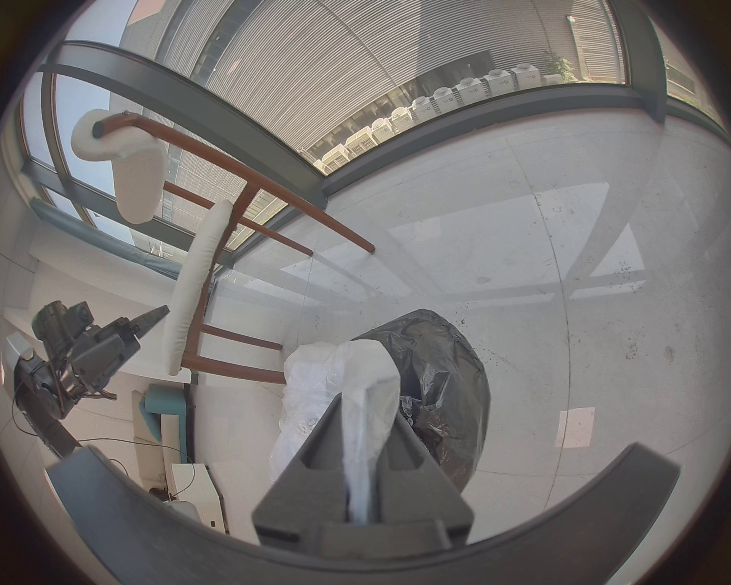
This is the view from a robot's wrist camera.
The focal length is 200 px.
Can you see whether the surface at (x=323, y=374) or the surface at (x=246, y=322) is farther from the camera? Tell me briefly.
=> Probably the surface at (x=246, y=322).
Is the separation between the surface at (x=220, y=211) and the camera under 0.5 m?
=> Yes
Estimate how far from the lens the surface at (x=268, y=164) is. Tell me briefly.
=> I'd say 0.654 m.
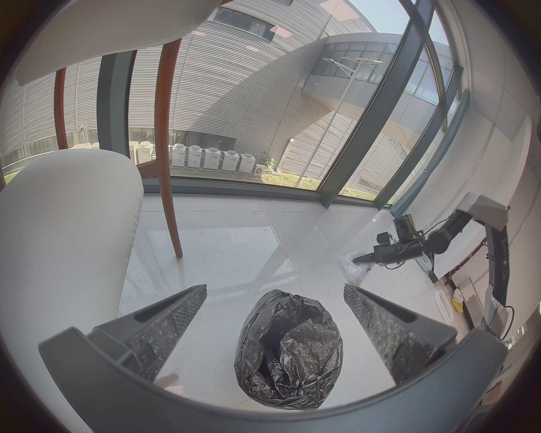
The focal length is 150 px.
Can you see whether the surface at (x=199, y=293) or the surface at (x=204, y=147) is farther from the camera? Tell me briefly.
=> Probably the surface at (x=204, y=147).
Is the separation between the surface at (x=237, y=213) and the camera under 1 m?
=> Yes
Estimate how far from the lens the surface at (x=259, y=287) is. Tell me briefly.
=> I'd say 0.547 m.
